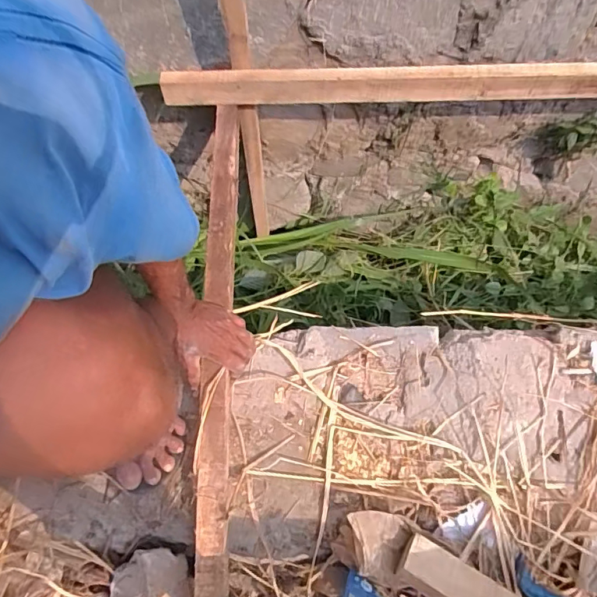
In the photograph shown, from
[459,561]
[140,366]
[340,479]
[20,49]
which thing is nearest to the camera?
[20,49]

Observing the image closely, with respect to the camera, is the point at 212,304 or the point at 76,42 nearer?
the point at 76,42

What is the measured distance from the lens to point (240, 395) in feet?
2.409

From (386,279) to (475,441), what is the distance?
747mm

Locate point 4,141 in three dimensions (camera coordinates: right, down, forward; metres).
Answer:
(-0.108, -0.058, 0.167)

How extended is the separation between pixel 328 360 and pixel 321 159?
695 mm

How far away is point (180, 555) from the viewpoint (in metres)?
0.631

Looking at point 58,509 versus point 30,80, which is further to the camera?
point 58,509

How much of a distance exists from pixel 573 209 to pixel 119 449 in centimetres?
161.2

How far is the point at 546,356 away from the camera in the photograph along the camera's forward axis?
776 mm

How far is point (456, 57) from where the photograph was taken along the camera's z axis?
1.067 metres

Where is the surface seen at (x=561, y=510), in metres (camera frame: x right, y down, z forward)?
(0.361, 0.292, 0.651)

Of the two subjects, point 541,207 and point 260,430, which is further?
point 541,207

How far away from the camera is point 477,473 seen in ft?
2.194

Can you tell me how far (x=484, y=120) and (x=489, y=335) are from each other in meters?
0.651

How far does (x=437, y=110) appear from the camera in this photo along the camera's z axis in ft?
3.743

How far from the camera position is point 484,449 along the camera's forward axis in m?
0.690

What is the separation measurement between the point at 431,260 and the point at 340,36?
647 mm

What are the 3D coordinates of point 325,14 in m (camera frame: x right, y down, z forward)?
(0.053, -0.575, 0.951)

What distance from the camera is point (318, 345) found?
2.558ft

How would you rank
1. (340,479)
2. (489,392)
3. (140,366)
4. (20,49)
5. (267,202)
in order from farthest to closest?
1. (267,202)
2. (489,392)
3. (340,479)
4. (140,366)
5. (20,49)

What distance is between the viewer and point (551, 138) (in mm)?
1265

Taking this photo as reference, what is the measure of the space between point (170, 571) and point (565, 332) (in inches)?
28.62
